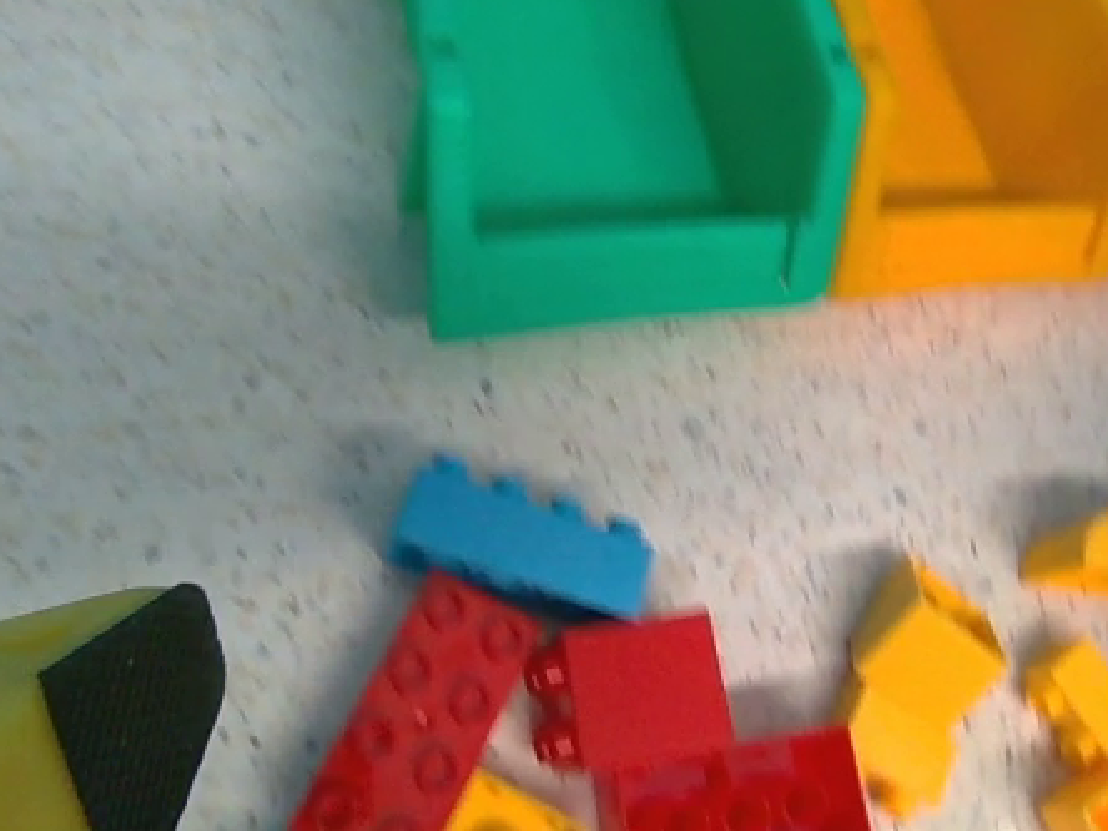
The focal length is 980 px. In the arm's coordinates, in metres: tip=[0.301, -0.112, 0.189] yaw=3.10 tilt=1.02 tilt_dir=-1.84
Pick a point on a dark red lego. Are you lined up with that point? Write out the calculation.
Dark red lego: at (385, 787)
Going straight down, the gripper lands at: (449, 744)
Gap right in the picture ≈ -0.013 m
Gap up in the picture ≈ -0.009 m
Picture right, in the arm's axes = (cos(yaw), sin(yaw)) = (cos(3.10), sin(3.10)) = (-0.999, 0.042)
Picture up, in the arm's axes = (-sin(yaw), cos(yaw)) = (-0.042, -0.999)
Move = gap right × picture right + gap up × picture up = -0.013 × (-0.999, 0.042) + (-0.009) × (-0.042, -0.999) = (0.013, 0.008) m
New position = tip + move = (0.301, -0.112) + (0.013, 0.008) = (0.314, -0.104) m
Length of the move = √(0.013² + 0.008²) = 0.015 m
Lined up (within 0.02 m)? 0.015 < 0.02, so yes
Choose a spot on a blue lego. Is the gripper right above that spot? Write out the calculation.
Blue lego: at (542, 555)
Going straight down, the gripper lands at: (449, 744)
Gap right in the picture ≈ 0.016 m
Gap up in the picture ≈ 0.043 m
Picture right, in the arm's axes = (cos(yaw), sin(yaw)) = (cos(3.10), sin(3.10)) = (-0.999, 0.042)
Picture up, in the arm's axes = (-sin(yaw), cos(yaw)) = (-0.042, -0.999)
Move = gap right × picture right + gap up × picture up = 0.016 × (-0.999, 0.042) + 0.043 × (-0.042, -0.999) = (-0.018, -0.042) m
New position = tip + move = (0.301, -0.112) + (-0.018, -0.042) = (0.283, -0.154) m
Length of the move = √((-0.018)² + (-0.042)²) = 0.046 m
Lined up (within 0.02 m)? 0.046 ≥ 0.02, so no
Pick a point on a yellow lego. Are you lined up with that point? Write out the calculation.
Yellow lego: at (1074, 687)
Going straight down, the gripper lands at: (449, 744)
Gap right in the picture ≈ 0.182 m
Gap up in the picture ≈ 0.021 m
Picture right, in the arm's axes = (cos(yaw), sin(yaw)) = (cos(3.10), sin(3.10)) = (-0.999, 0.042)
Picture up, in the arm's axes = (-sin(yaw), cos(yaw)) = (-0.042, -0.999)
Move = gap right × picture right + gap up × picture up = 0.182 × (-0.999, 0.042) + 0.021 × (-0.042, -0.999) = (-0.183, -0.013) m
New position = tip + move = (0.301, -0.112) + (-0.183, -0.013) = (0.118, -0.125) m
Length of the move = √((-0.183)² + (-0.013)²) = 0.183 m
Lined up (within 0.02 m)? 0.183 ≥ 0.02, so no
